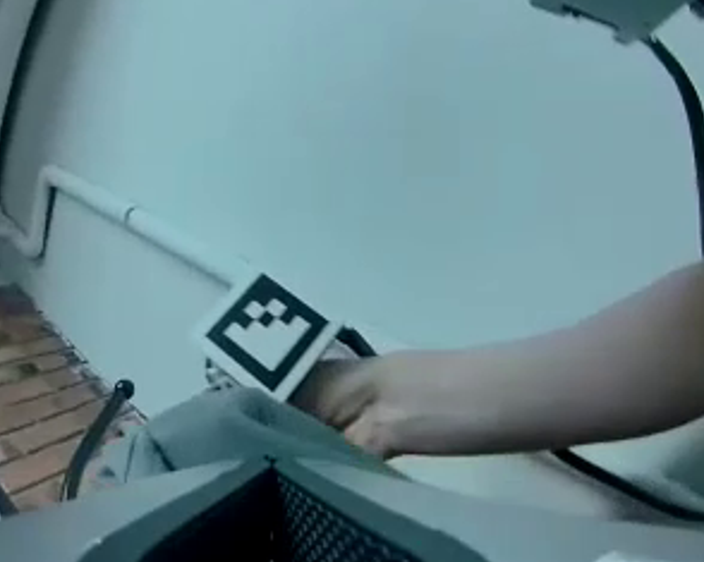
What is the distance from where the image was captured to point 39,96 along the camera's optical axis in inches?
27.53

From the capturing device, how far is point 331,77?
452 mm

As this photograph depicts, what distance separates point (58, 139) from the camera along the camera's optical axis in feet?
2.186

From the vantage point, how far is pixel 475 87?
40.1 centimetres

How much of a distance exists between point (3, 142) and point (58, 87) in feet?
1.308

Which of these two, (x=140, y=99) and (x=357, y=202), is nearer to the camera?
(x=357, y=202)

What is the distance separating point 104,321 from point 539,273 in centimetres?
78.0

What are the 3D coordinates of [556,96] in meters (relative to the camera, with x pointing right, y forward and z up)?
(0.237, 0.374, 0.204)

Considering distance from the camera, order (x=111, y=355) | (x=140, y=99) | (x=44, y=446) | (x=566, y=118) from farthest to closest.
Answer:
(x=111, y=355), (x=140, y=99), (x=44, y=446), (x=566, y=118)

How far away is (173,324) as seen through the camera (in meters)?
0.577

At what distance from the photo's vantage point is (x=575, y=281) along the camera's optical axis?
38.7cm

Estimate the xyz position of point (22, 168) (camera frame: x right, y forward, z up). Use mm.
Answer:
(-921, 739, 341)

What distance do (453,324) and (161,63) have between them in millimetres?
657

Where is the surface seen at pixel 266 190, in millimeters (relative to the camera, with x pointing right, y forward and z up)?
(-118, 494, 131)

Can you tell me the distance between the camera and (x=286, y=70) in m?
0.472

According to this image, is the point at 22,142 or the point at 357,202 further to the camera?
the point at 22,142

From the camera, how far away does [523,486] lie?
40.3cm

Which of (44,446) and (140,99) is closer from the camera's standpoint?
(44,446)

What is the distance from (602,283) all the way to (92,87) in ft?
3.213

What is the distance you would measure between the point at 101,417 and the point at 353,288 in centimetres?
32.5

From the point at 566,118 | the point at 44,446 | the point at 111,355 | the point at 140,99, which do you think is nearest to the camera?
the point at 566,118

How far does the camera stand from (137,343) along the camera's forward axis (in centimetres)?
61.6

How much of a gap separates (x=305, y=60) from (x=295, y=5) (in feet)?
0.325
